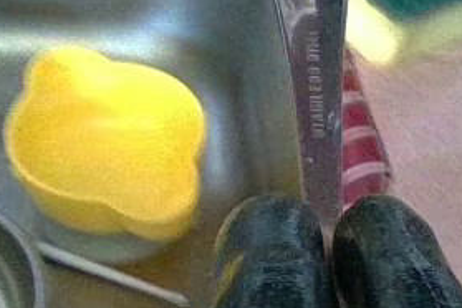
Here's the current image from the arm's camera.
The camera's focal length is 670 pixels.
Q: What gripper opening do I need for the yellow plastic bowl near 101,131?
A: 10.8 cm
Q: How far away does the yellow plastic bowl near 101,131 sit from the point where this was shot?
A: 39.1 cm
